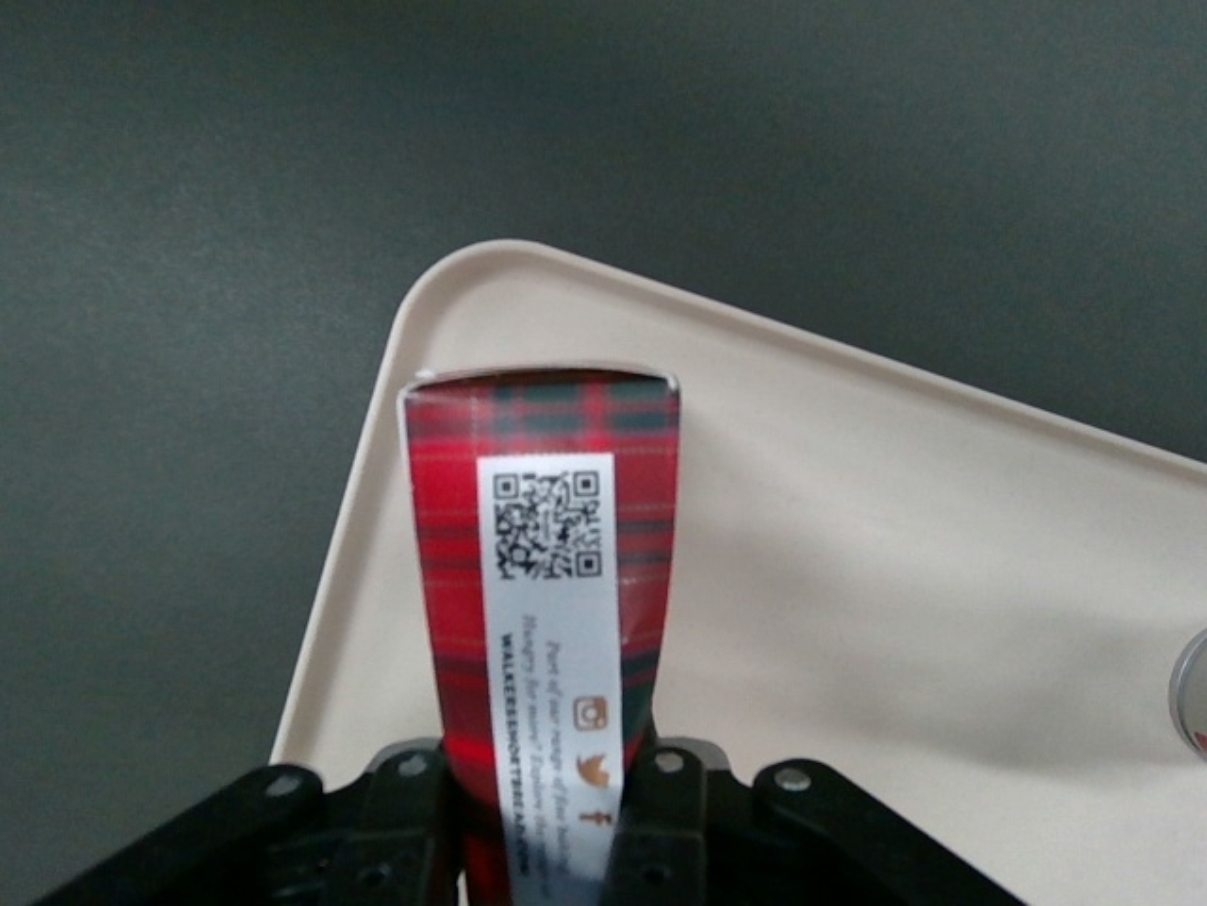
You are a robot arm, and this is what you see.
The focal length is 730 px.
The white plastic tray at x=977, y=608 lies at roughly 243 mm from the camera.
